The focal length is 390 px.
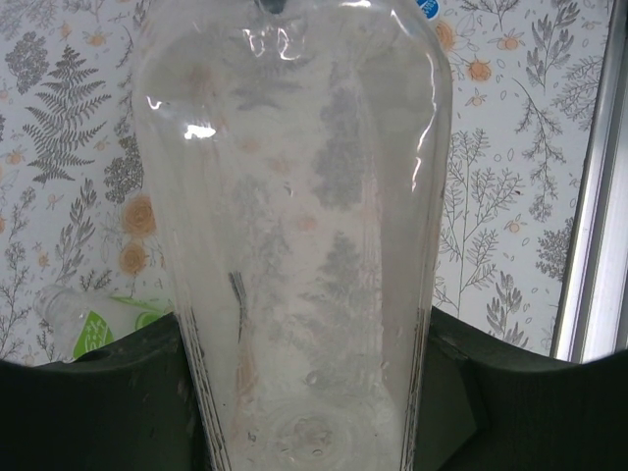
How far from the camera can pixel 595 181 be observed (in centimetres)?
31.8

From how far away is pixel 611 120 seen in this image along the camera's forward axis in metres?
0.324

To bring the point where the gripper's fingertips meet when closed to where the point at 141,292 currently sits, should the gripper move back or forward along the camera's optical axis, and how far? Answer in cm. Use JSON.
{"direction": "forward", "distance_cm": 21.1}

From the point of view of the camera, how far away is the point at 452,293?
0.319 m

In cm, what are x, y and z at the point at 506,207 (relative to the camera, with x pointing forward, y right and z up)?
(32.4, 16.7, 2.4)

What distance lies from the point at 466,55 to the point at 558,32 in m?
0.082

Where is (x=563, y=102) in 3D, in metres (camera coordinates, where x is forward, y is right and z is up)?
(0.332, 0.221, 0.117)

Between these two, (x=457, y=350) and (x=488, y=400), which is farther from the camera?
(x=457, y=350)

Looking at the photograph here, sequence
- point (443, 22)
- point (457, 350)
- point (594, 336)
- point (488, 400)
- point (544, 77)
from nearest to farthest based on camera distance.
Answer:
point (488, 400), point (457, 350), point (594, 336), point (544, 77), point (443, 22)

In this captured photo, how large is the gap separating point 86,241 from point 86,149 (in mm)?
98

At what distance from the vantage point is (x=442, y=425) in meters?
0.074

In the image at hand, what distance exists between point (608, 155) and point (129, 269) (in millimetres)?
439

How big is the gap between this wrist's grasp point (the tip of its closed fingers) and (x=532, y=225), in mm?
252

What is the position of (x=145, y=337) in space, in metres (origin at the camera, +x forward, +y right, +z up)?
(0.088, -0.038, -0.023)

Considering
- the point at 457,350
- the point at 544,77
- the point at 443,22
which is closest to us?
the point at 457,350

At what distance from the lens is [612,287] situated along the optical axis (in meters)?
0.303

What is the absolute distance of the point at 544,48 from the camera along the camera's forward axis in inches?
13.49

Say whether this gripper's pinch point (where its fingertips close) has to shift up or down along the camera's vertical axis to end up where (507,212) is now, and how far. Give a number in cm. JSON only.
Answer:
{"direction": "up", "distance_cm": 3.9}

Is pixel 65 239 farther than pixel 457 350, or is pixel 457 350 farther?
pixel 65 239

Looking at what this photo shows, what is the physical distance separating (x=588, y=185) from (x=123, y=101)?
17.60 inches

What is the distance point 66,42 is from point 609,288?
585 mm

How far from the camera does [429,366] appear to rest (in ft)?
0.271

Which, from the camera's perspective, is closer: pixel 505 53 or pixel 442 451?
pixel 442 451

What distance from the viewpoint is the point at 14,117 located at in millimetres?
417

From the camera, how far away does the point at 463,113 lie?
34.3 cm

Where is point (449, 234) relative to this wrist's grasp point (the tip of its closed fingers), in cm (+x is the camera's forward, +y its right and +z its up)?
(17.8, 11.8, 2.1)

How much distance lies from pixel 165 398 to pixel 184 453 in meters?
0.020
